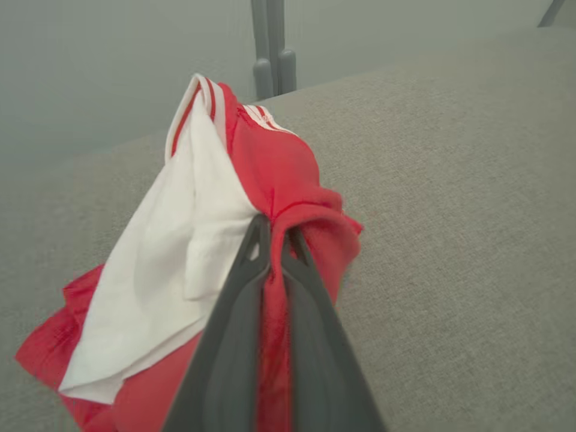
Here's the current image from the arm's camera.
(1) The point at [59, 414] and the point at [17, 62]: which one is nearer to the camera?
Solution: point at [59, 414]
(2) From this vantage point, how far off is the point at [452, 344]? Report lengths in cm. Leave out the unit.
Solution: 19.3
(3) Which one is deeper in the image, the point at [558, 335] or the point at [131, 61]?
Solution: point at [131, 61]
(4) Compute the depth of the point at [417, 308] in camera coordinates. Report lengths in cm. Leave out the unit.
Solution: 20.2
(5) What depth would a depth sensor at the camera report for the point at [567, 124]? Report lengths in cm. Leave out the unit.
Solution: 30.4
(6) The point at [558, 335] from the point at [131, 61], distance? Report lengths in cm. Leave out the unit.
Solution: 60.4
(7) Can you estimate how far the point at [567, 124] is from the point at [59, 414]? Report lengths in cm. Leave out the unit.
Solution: 50.2
